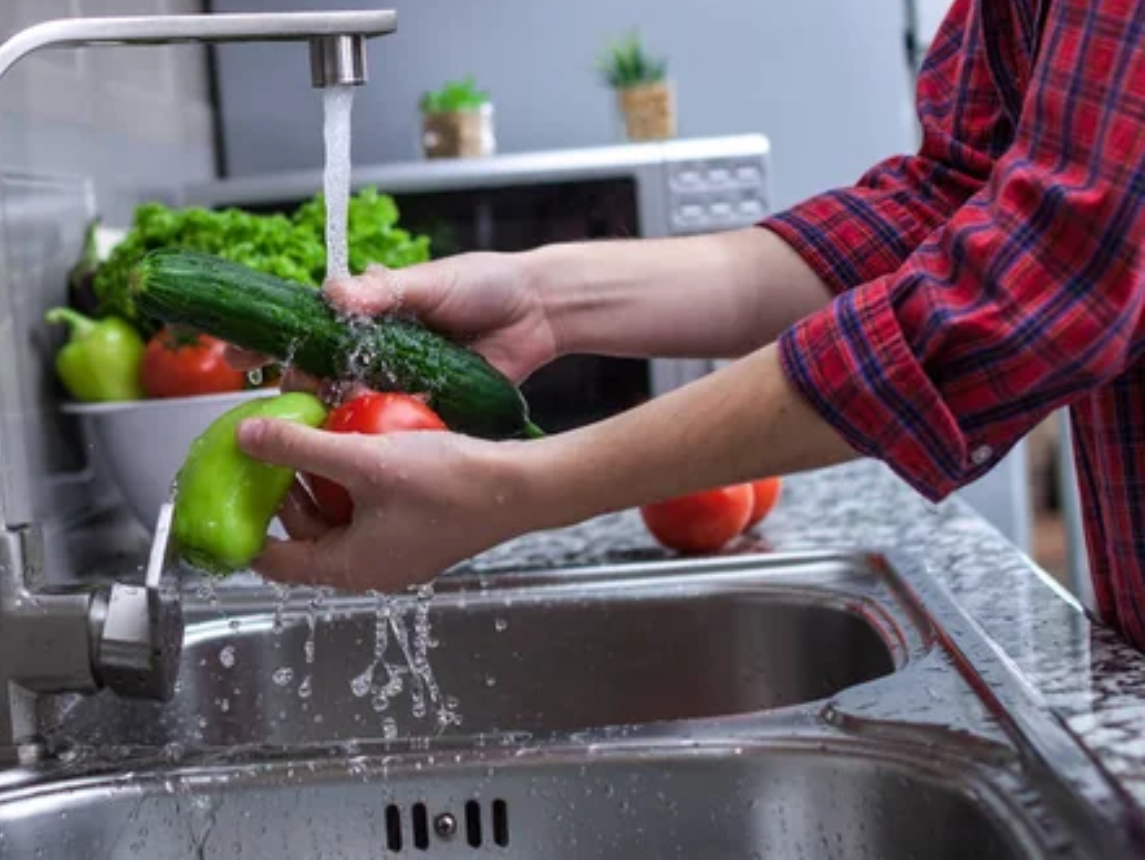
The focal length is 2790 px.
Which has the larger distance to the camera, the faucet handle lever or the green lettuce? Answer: the green lettuce
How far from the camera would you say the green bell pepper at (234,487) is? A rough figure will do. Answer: 4 feet
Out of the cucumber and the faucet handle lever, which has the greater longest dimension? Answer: the cucumber
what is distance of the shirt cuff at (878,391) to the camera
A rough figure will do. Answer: 4 feet
